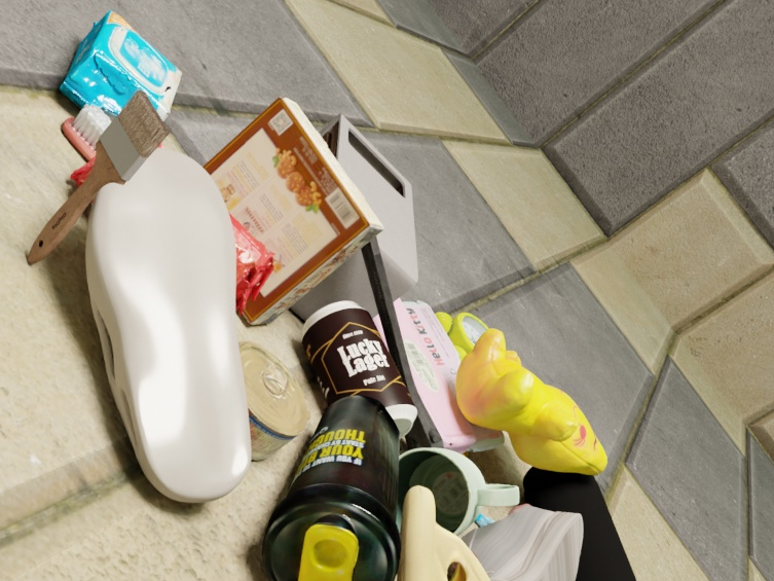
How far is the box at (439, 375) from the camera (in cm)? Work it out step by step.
Edge pixels: (397, 299), (478, 452)
True size across the line of sight ≈ 18.7 cm
Size in pixels = sqrt((478 - 397)^2 + (452 - 299)^2) = 173 px
Focal length ≈ 940 px
Distance from the camera = focal length * true size / size in pixels = 940 * 18.7 / 173 = 101.6 cm
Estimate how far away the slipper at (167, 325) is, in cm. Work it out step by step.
Edge pixels: (156, 148), (185, 503)
True size across the line of sight ≈ 25.7 cm
Size in pixels = sqrt((185 - 156)^2 + (503 - 148)^2) = 356 px
Distance from the camera = focal length * true size / size in pixels = 940 * 25.7 / 356 = 67.9 cm
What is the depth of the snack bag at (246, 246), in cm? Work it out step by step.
Edge pixels: (93, 158), (261, 288)
True size across the line of sight ≈ 17.4 cm
Size in pixels = sqrt((261 - 93)^2 + (288 - 158)^2) = 212 px
Distance from the camera = focal length * true size / size in pixels = 940 * 17.4 / 212 = 77.2 cm
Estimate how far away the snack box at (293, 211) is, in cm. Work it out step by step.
Edge pixels: (224, 146), (322, 282)
True size across the line of sight ≈ 14.9 cm
Size in pixels = sqrt((322 - 224)^2 + (282 - 146)^2) = 168 px
Distance from the camera = focal length * true size / size in pixels = 940 * 14.9 / 168 = 83.4 cm
